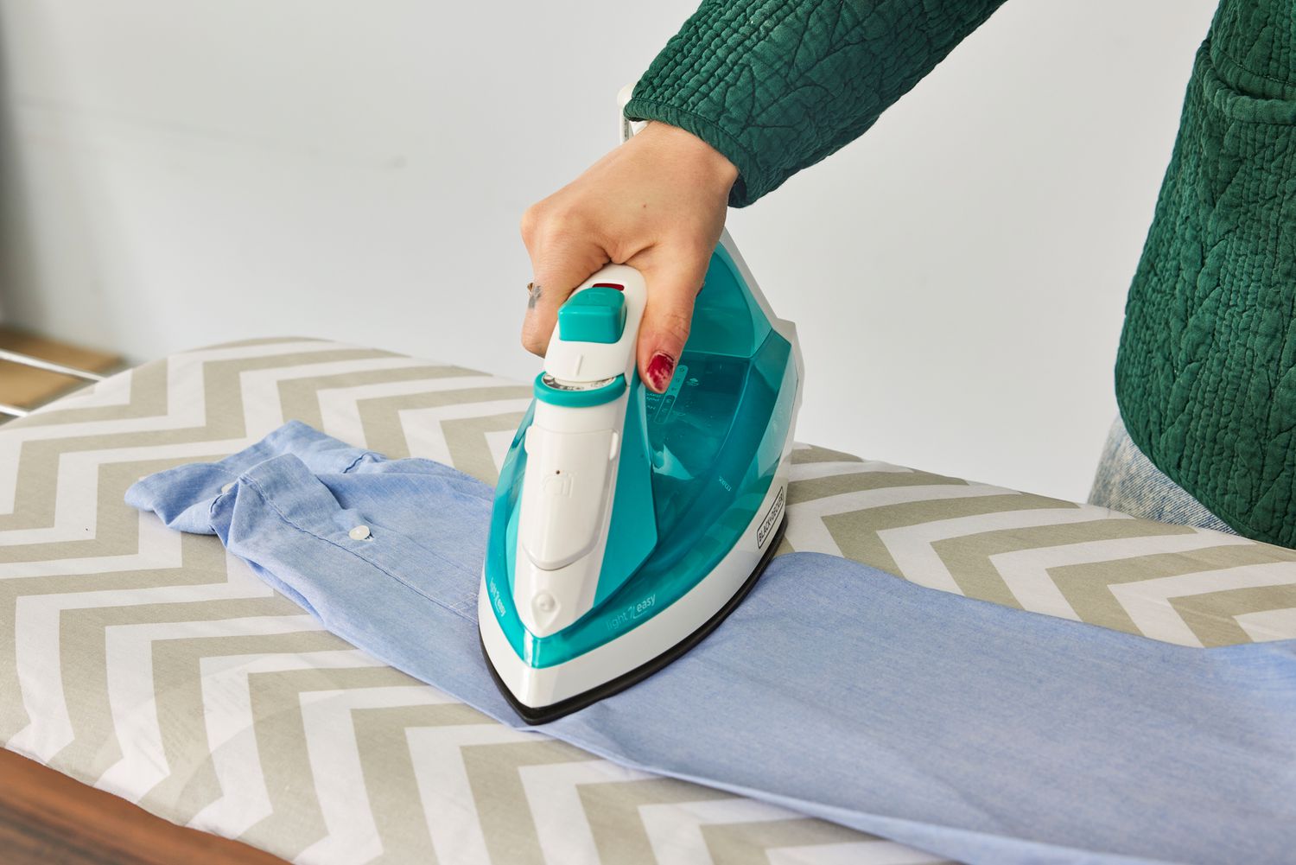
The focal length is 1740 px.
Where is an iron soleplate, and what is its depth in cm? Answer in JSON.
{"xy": [640, 670], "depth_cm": 71.9}
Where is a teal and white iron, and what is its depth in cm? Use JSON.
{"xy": [638, 492], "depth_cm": 72.1}
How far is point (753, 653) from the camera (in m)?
0.733
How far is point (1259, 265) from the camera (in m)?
0.751
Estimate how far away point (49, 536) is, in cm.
84.2
